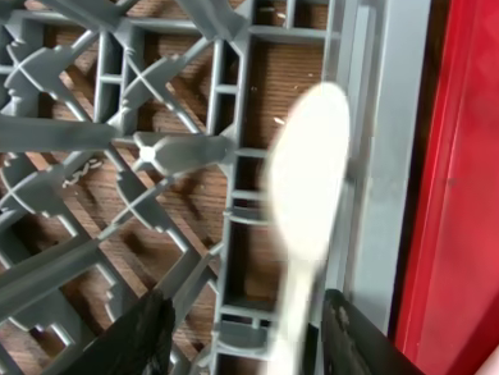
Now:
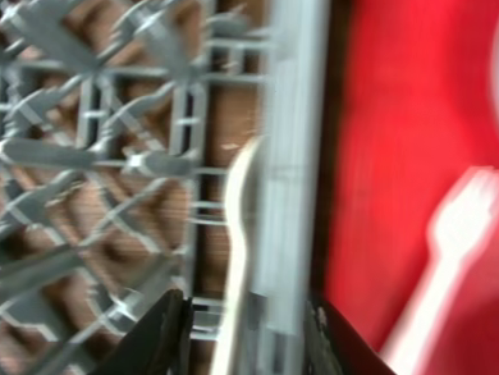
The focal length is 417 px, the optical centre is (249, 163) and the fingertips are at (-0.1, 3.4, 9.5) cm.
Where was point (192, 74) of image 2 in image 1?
[232, 27]
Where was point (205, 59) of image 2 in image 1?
[248, 7]
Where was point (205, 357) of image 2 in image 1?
[247, 371]
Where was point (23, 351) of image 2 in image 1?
[40, 348]
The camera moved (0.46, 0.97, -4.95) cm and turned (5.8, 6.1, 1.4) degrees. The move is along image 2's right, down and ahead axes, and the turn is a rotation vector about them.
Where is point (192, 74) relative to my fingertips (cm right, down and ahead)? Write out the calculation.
Match in image 1: (232, 27)
Lens distortion: small
Corrected for the turn = (232, 27) rotated by (-5.8, -6.1, -1.4) degrees = (185, 72)
Parallax in x = 185 - 192 = -7 px, too small to triangulate
Depth ~ 22.8 cm
Right of the camera = (x - centre x) * depth / focal length = (192 - 249) * 22.8 / 417 = -3.1 cm
Down from the camera = (y - centre y) * depth / focal length = (74 - 163) * 22.8 / 417 = -4.9 cm
Offset = (right, down, depth) - fingertips = (-3.1, -4.9, 22.8) - (-0.1, 3.4, 9.5) = (-3.0, -8.3, 13.3) cm
Between the fingers? no
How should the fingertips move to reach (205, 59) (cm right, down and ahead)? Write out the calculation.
Match in image 1: (248, 7)
Lens distortion: small
Corrected for the turn = (248, 7) rotated by (-5.8, -6.1, -1.4) degrees = (201, 53)
Parallax in y = 53 - 59 = -6 px, too small to triangulate
Depth ~ 22.7 cm
Right of the camera = (x - centre x) * depth / focal length = (205 - 249) * 22.7 / 417 = -2.4 cm
Down from the camera = (y - centre y) * depth / focal length = (59 - 163) * 22.7 / 417 = -5.7 cm
Offset = (right, down, depth) - fingertips = (-2.4, -5.7, 22.7) - (-0.1, 3.4, 9.5) = (-2.3, -9.1, 13.2) cm
Between the fingers? no
